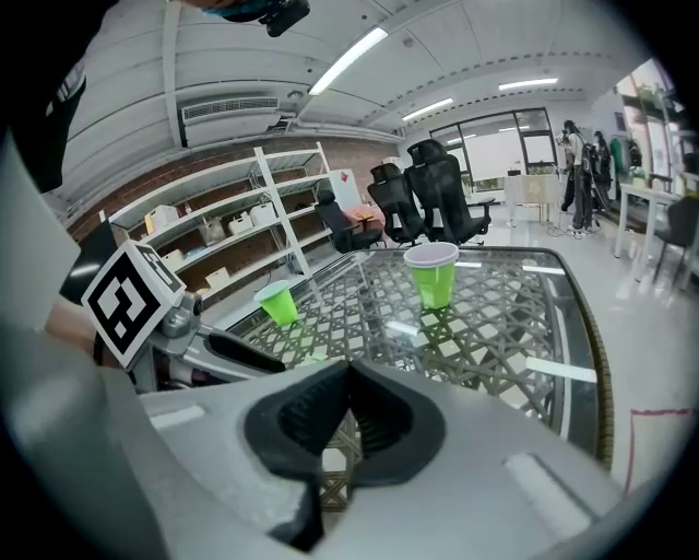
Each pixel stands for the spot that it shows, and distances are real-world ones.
Measured point to point, the spot at (x=245, y=177) and the spot at (x=330, y=282) are 267.2 cm apart.
Measured point to point, the spot at (x=422, y=294) and the spot at (x=246, y=284) are 276.8 cm apart.
Measured point to point, the spot at (x=394, y=281) and the spot at (x=341, y=335) are 17.3 cm apart.
Of the spot at (x=330, y=282) and the spot at (x=347, y=182), the one farther from the camera is the spot at (x=347, y=182).
The spot at (x=246, y=284) appears at a camera distance of 235.8 cm.
Between the spot at (x=394, y=281) and the spot at (x=422, y=294), the one closer to the camera is the spot at (x=422, y=294).
Of the two, the spot at (x=341, y=335) and the spot at (x=245, y=177), the one nearest the camera is the spot at (x=341, y=335).
